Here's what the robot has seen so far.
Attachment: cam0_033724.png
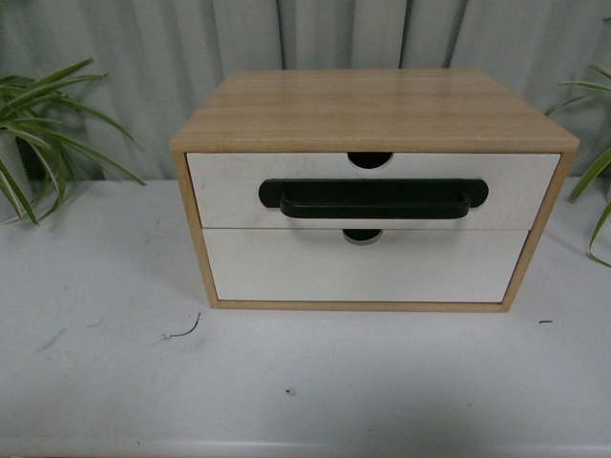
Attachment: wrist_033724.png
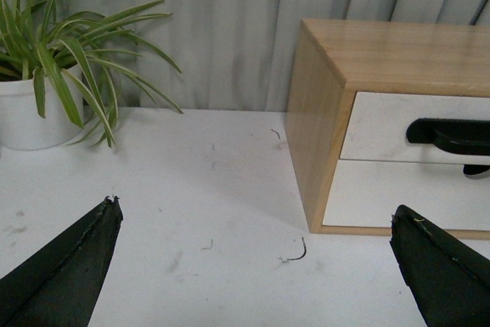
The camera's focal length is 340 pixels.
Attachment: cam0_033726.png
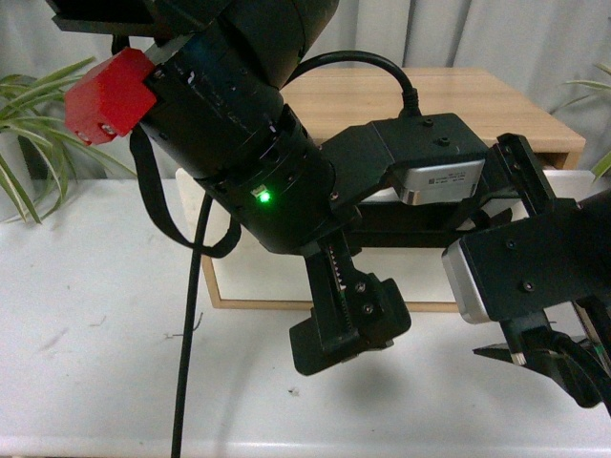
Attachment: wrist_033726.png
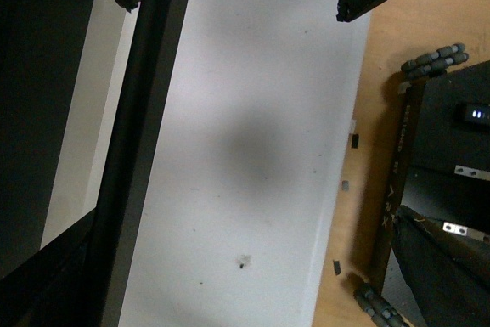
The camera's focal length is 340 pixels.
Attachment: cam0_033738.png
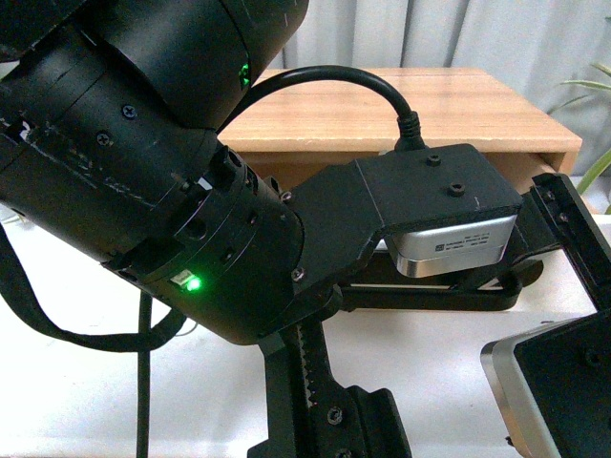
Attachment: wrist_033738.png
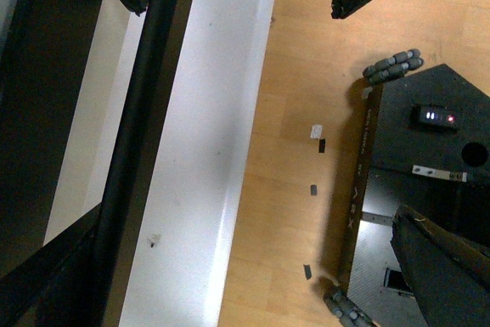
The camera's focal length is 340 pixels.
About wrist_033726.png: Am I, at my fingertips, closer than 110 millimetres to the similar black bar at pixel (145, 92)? yes
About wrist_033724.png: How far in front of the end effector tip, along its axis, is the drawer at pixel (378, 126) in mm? 221 millimetres
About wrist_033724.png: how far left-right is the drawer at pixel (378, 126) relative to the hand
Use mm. 151 millimetres to the right
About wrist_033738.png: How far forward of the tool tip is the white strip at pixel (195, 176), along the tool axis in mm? 119 millimetres
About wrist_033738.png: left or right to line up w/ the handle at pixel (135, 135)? left
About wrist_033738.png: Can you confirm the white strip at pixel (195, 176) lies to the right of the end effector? no
